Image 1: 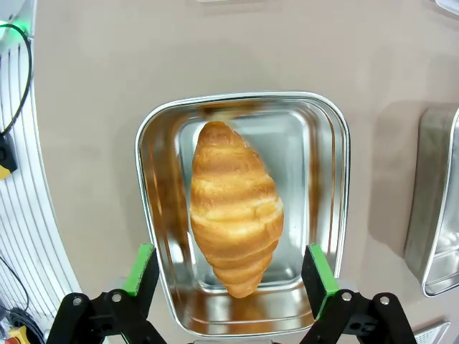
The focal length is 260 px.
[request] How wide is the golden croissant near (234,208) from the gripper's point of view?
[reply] Best guess: 6.6 centimetres.
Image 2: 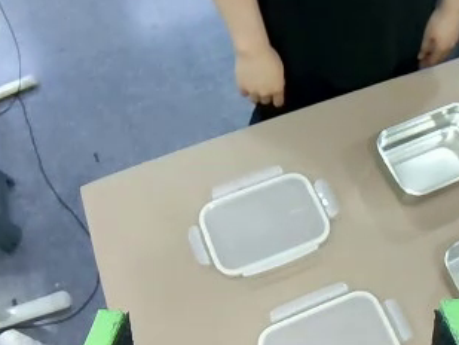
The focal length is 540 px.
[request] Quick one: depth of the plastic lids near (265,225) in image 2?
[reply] I'd estimate 83.1 centimetres.
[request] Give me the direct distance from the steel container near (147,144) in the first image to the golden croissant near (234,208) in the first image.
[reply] Straight line: 6.9 centimetres.
